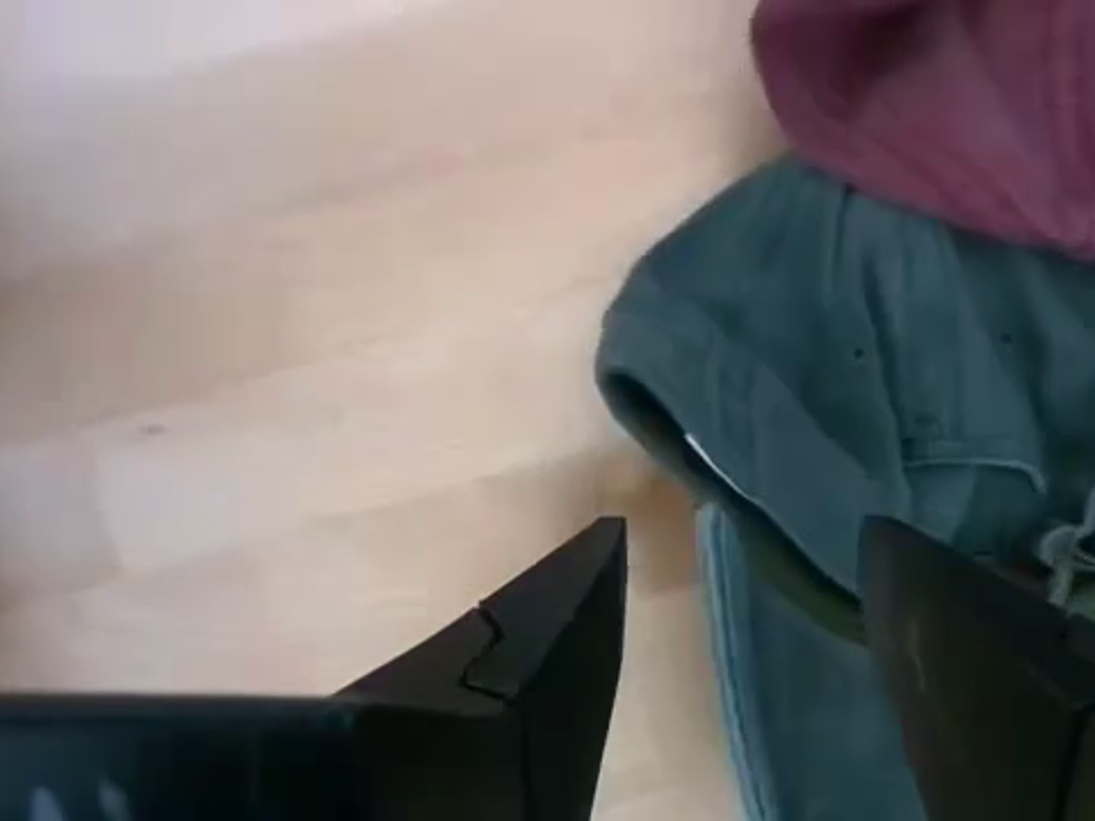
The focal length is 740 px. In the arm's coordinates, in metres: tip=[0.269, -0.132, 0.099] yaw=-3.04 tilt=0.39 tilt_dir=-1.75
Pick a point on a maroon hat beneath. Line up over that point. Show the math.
Maroon hat beneath: pixel (1093, 126)
Spot straight below the gripper: (646, 493)
Offset right in the image ≈ 0.123 m
Offset up in the image ≈ 0.104 m
Image right, in the arm's axes = (cos(yaw), sin(yaw)) = (cos(-3.04), sin(-3.04)) = (-0.995, -0.101)
Image up, in the arm's axes = (-sin(yaw), cos(yaw)) = (0.101, -0.995)
Move = offset right · image right + offset up · image up = 0.123 · (-0.995, -0.101) + 0.104 · (0.101, -0.995) = (-0.112, -0.116) m
Goal = tip + move = (0.269, -0.132) + (-0.112, -0.116) = (0.157, -0.248) m
Length of the move = √((-0.112)² + (-0.116)²) = 0.161 m
Lined up before moving (within 0.02 m)? 0.161 ≥ 0.02, so no
